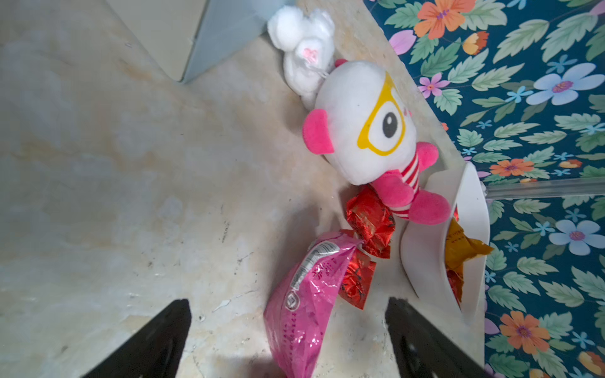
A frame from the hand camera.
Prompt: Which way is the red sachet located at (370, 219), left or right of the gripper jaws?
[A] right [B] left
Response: A

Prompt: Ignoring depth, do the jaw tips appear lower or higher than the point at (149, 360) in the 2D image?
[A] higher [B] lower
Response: A

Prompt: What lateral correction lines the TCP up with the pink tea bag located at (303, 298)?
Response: 8 millimeters right

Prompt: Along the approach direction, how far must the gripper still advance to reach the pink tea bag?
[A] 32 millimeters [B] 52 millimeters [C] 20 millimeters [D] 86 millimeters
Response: B

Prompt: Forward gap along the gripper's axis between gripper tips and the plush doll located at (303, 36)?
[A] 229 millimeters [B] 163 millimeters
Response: B

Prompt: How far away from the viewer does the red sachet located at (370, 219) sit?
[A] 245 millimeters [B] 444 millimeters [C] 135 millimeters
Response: A

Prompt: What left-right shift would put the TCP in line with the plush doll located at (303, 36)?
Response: 9 millimeters right

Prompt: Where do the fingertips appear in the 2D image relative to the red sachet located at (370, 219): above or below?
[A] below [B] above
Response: A

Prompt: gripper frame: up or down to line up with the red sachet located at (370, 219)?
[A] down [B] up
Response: A

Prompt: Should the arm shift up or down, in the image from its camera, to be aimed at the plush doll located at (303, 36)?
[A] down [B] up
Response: B

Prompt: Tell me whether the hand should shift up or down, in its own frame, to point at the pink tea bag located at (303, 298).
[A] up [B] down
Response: B

